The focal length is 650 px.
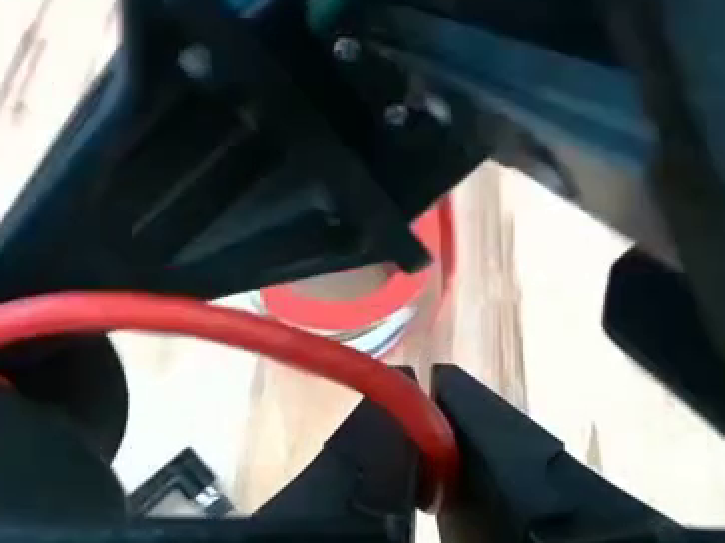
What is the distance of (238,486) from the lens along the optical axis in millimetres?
273

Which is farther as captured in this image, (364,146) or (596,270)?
(596,270)

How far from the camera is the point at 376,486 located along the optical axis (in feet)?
0.21

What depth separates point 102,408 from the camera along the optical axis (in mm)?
118

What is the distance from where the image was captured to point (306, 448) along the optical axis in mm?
283

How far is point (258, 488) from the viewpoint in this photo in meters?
0.27

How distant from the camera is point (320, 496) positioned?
0.06 meters

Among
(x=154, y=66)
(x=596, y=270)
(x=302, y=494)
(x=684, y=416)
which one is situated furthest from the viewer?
(x=596, y=270)

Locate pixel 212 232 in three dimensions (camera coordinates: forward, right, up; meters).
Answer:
(0.101, -0.023, 0.006)

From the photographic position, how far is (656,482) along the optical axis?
0.945 ft

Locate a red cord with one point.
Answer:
(198, 328)

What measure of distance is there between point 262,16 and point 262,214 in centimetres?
3.3

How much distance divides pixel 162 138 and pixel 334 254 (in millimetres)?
31

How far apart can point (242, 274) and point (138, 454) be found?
204mm

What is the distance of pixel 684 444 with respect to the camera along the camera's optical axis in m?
0.30

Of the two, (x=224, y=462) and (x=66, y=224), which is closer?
(x=66, y=224)

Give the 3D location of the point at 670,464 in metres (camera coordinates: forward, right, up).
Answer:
(0.293, 0.141, -0.088)

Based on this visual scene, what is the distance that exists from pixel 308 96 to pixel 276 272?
0.03 m
